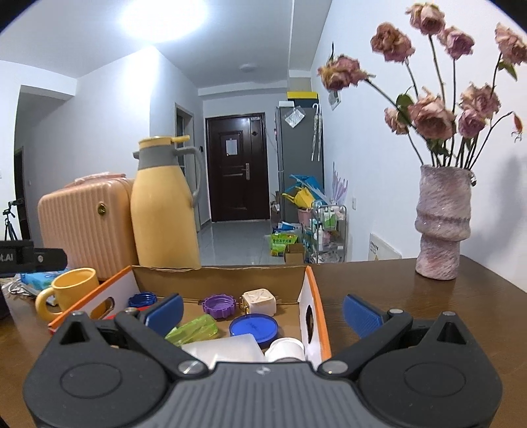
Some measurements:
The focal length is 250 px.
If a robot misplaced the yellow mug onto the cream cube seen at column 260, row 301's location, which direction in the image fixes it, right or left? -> left
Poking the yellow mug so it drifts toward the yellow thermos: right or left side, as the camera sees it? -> left
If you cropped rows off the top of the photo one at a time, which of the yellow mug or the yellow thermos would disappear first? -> the yellow thermos
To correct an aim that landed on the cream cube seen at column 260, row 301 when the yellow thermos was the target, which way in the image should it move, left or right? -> left
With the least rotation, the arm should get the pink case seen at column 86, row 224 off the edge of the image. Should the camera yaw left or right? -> right
